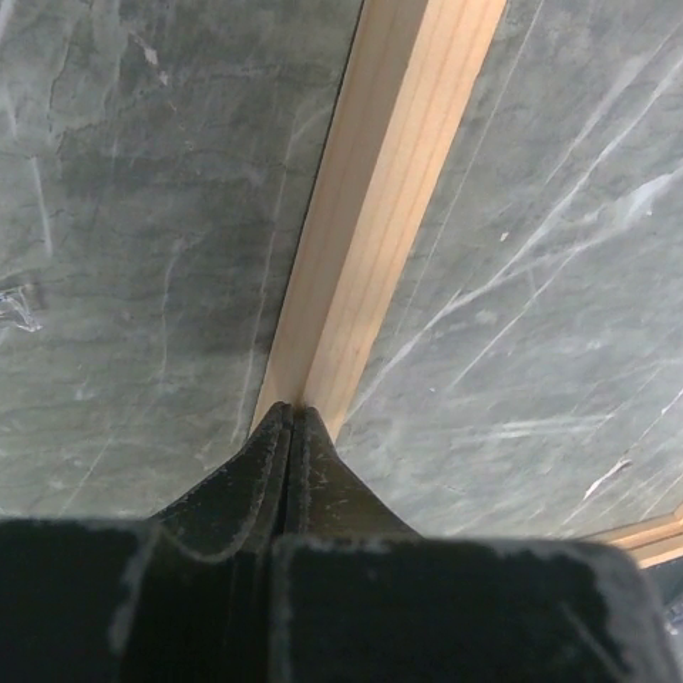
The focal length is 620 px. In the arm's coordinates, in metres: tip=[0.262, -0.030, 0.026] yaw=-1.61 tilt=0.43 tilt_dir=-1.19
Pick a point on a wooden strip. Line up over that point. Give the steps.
Wooden strip: at (423, 39)
Where the gripper would land: (276, 375)
Offset right in the picture ≈ 0.026 m
Offset up in the picture ≈ 0.082 m
Picture right, in the arm's axes = (cos(yaw), sin(yaw)) = (cos(-1.61), sin(-1.61)) = (-0.039, -0.999)
Picture up, in the arm's axes = (-sin(yaw), cos(yaw)) = (0.999, -0.039)
Move = offset right · picture right + offset up · picture up = 0.026 · (-0.039, -0.999) + 0.082 · (0.999, -0.039) = (0.081, -0.029) m
Target = tip + move = (0.262, -0.030) + (0.081, -0.029) = (0.343, -0.059) m
Length of the move = √(0.081² + (-0.029)²) = 0.086 m
Lined up before the move (within 0.02 m)? 0.086 ≥ 0.02, so no
